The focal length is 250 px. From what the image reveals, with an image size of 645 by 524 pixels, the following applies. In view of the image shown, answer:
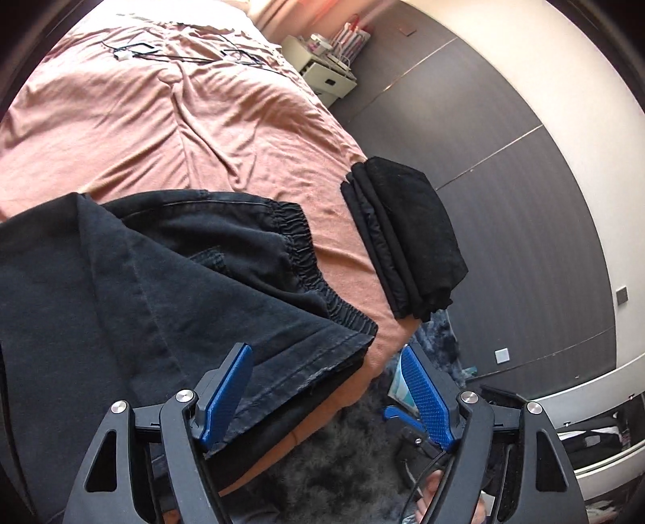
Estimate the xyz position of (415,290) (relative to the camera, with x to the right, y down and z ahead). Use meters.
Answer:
(0.165, 0.019, 0.428)

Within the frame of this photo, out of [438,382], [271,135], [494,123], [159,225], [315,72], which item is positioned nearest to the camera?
[438,382]

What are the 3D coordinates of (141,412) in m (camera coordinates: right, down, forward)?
(-0.066, 0.048, 0.063)

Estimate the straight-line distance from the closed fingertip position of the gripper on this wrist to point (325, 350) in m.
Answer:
0.116

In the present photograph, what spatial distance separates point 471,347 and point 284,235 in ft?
4.828

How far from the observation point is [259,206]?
0.276 m

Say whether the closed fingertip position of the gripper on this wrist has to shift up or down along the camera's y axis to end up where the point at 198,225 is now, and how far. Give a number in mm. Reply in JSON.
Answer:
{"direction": "up", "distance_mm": 90}

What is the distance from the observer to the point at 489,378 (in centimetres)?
124.3

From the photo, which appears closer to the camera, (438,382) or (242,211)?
(438,382)

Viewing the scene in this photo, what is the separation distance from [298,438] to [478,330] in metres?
1.382

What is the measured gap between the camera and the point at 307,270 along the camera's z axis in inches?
11.77

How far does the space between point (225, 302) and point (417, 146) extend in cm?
139.2

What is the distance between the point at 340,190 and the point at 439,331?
1189 mm

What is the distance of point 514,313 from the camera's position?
1.070 metres

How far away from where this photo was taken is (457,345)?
137.4 centimetres

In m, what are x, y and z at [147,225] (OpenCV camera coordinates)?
(-0.173, -0.053, 0.196)

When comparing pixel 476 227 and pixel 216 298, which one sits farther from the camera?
pixel 476 227

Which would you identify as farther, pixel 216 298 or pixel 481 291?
pixel 481 291

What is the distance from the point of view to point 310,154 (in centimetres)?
46.0

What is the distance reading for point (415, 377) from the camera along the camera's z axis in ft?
0.313

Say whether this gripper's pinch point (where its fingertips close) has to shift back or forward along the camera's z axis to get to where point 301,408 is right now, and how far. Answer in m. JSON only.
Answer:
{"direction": "forward", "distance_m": 0.083}

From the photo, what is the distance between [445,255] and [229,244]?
40.1 centimetres

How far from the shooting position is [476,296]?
1217mm

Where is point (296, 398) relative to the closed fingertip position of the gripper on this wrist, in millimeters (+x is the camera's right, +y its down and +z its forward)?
(-25, 75, 81)

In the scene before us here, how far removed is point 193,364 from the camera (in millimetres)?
178

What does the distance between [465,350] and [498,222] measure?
2.625 feet

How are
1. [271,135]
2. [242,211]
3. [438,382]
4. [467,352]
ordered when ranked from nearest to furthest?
[438,382] < [242,211] < [271,135] < [467,352]
